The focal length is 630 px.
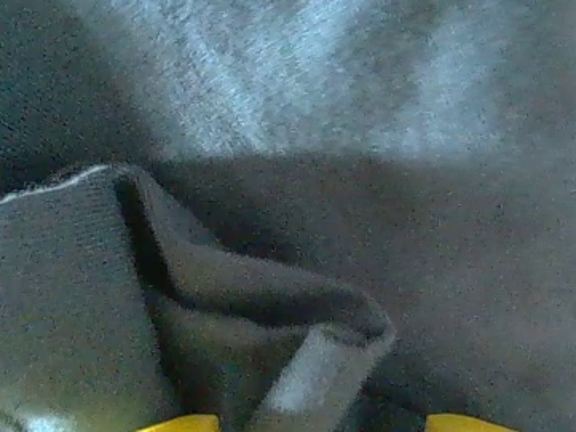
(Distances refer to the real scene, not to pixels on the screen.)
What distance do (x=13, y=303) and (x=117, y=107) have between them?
32 millimetres

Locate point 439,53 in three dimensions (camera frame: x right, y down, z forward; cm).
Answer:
(2.0, -2.2, 8.3)

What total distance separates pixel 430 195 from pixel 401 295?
21mm

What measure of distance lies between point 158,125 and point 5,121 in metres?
0.021

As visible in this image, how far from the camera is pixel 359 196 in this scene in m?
0.099

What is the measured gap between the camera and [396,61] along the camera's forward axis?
0.084 m

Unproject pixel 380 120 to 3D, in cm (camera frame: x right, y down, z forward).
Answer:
(1.3, -1.4, 9.0)

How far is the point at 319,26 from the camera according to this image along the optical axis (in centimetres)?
8.3

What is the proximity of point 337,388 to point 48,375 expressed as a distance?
0.128 ft

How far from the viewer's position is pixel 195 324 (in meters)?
0.094

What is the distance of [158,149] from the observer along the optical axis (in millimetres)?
97

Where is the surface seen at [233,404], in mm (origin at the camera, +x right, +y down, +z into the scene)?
(-8, 29, 98)

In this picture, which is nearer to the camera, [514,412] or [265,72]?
[265,72]

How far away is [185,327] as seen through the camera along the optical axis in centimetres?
9.4

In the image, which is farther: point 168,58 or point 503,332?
point 503,332

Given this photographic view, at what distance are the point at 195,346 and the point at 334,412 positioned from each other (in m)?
0.023

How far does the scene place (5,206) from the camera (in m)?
0.078

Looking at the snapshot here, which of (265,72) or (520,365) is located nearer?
(265,72)

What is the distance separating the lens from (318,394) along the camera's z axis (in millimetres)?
88

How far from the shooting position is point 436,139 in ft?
0.295
